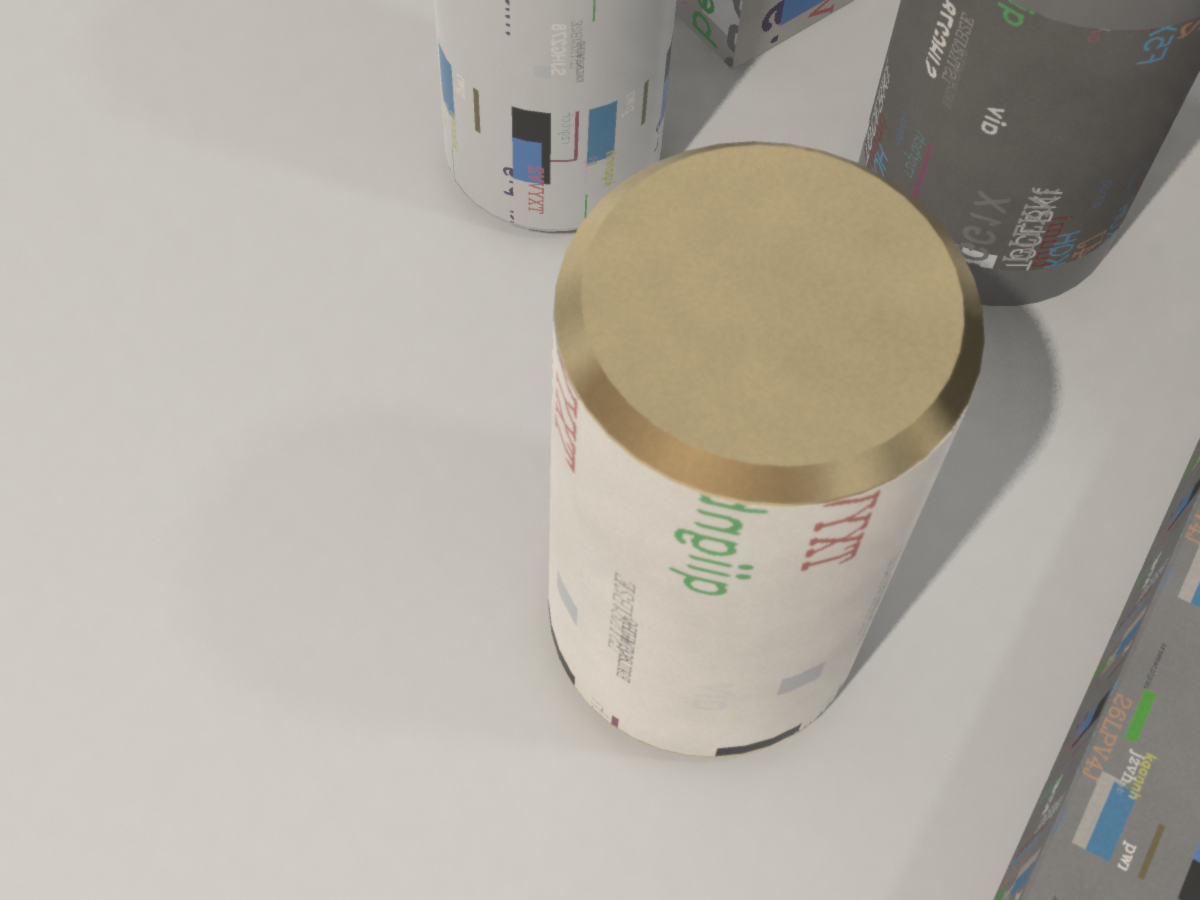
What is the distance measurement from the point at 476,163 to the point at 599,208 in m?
0.133

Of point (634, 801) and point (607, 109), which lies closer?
point (634, 801)

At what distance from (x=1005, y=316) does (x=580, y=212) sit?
104 mm

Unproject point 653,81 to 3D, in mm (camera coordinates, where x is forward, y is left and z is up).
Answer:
(375, -12, 82)

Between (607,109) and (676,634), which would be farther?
(607,109)

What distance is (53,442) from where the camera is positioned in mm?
378

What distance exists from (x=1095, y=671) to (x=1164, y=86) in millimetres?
122

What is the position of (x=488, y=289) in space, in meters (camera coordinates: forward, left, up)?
(0.401, 0.026, 0.038)

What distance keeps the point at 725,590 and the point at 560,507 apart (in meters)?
0.038

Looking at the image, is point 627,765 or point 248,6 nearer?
point 627,765

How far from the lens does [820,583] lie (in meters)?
0.272

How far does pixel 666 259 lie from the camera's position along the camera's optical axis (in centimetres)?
25.8

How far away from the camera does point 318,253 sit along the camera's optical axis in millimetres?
404

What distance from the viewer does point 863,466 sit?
0.244 meters

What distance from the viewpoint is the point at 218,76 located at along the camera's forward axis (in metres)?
0.429

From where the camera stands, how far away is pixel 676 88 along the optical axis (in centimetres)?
43.2

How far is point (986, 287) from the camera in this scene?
1.303ft
